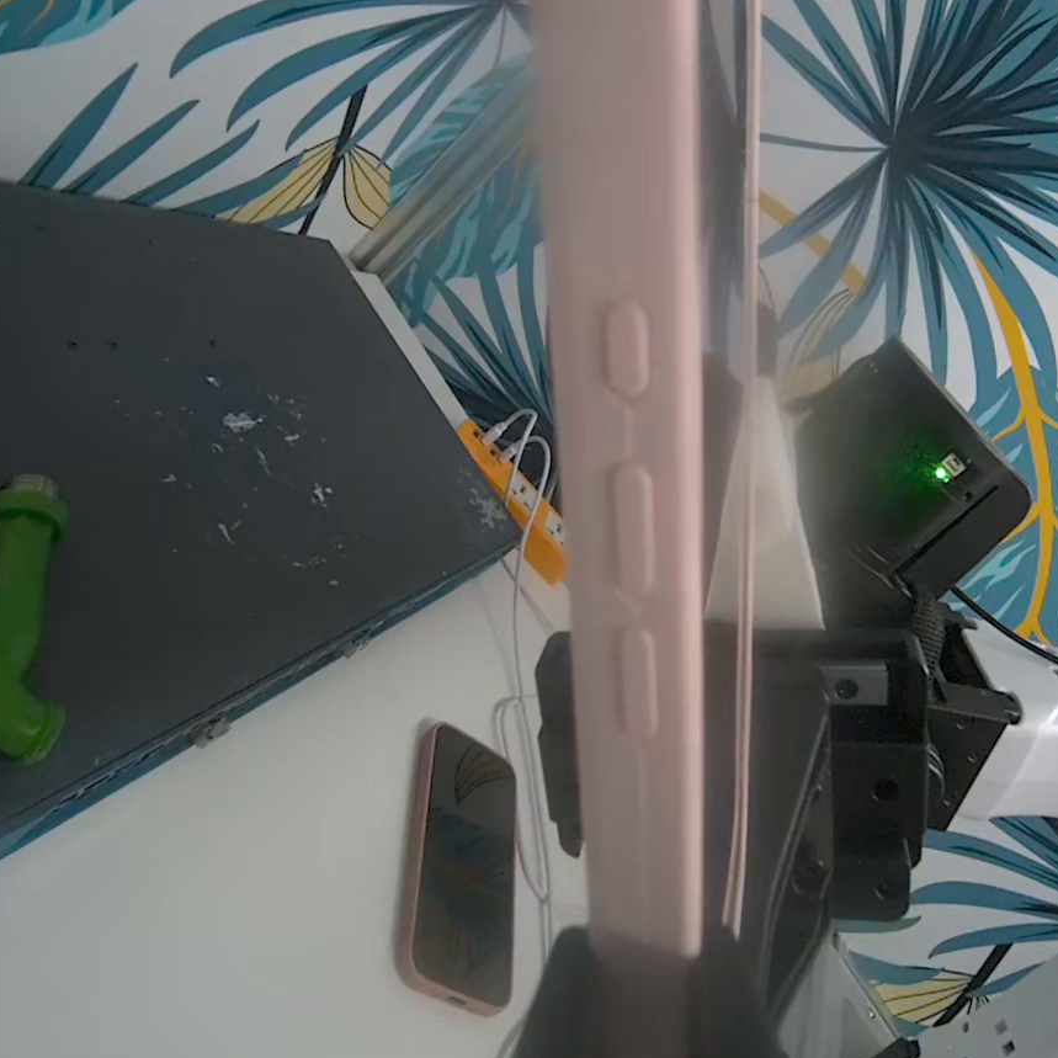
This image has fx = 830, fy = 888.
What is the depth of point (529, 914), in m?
0.510
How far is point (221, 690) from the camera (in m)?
0.372
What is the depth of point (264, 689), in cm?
40.0
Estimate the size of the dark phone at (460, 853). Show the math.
True size ≈ 14.6 cm
Edge pixels: (453, 1002), (466, 734)
Size in pixels = √((466 - 453)² + (1002 - 734)²) = 268 px
